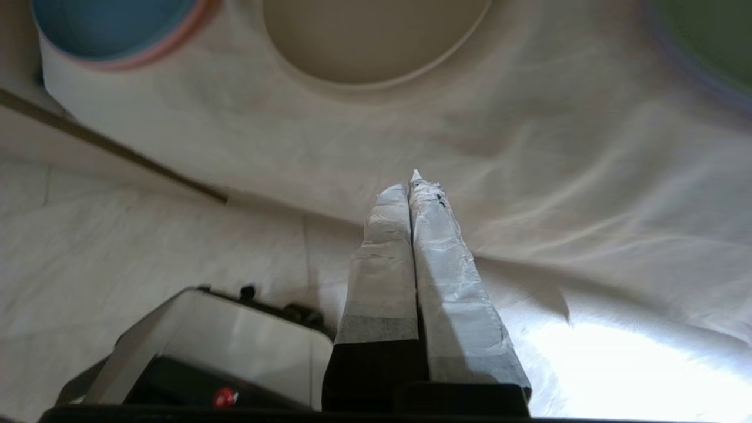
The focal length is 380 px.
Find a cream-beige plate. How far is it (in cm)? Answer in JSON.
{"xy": [371, 41], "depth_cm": 31.1}
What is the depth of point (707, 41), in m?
0.23
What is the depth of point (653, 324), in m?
0.61
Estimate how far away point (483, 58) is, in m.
0.28
